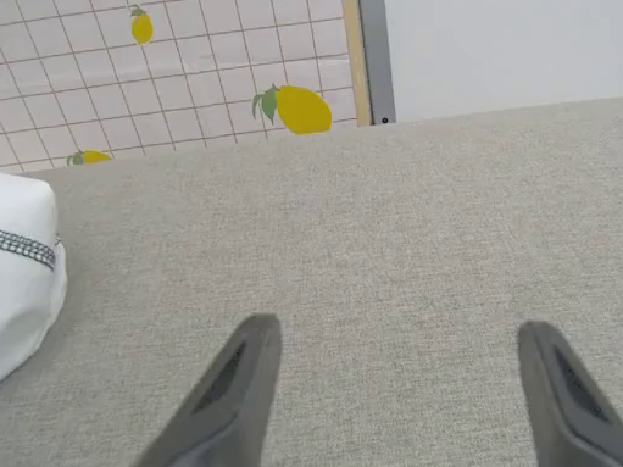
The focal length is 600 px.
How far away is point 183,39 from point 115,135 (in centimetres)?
19.0

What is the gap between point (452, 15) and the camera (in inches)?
41.29

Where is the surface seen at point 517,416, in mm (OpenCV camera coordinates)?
(73, 65, 202)

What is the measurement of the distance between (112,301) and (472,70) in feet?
3.13

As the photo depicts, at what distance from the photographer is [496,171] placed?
0.36m

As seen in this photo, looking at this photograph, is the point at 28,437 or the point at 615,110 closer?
the point at 28,437

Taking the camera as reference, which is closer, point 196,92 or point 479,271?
point 479,271

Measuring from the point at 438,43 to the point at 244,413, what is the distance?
107.6cm

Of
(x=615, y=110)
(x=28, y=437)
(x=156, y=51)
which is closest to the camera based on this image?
(x=28, y=437)

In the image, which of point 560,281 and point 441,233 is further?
point 441,233

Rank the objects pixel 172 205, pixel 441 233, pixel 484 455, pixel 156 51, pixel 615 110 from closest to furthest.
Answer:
pixel 484 455 → pixel 441 233 → pixel 172 205 → pixel 615 110 → pixel 156 51

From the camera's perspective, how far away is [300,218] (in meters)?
0.34

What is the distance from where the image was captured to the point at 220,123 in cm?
96.4

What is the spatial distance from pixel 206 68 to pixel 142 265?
66.0 cm

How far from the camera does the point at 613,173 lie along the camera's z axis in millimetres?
339

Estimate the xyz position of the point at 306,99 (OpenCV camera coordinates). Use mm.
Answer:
(-3, -203, 940)

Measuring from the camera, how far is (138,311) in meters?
0.28

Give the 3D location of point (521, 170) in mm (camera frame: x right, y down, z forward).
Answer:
(128, -38, 357)

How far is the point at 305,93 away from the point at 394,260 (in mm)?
686

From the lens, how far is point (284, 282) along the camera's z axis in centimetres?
28.7

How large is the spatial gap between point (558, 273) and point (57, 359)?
0.22 m

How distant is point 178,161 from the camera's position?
1.439 ft

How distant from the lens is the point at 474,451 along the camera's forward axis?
0.635ft
